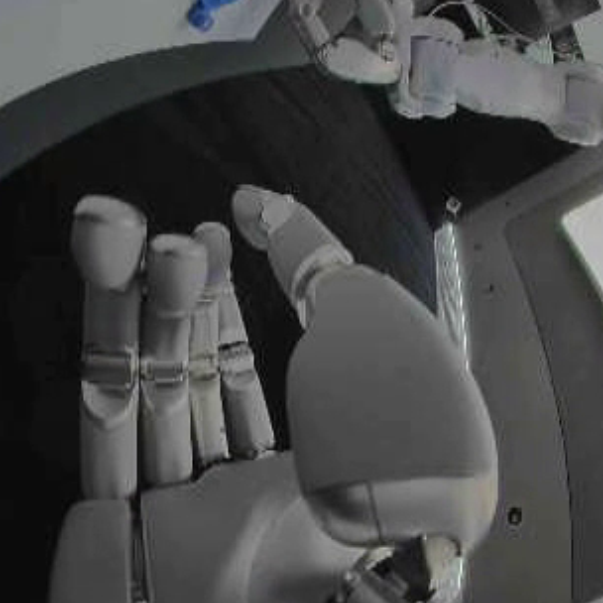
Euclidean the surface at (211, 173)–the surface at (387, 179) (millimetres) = 1635
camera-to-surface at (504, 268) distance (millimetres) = 1952
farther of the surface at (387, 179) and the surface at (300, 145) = surface at (387, 179)
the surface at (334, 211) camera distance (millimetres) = 1265
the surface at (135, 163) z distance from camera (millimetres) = 592
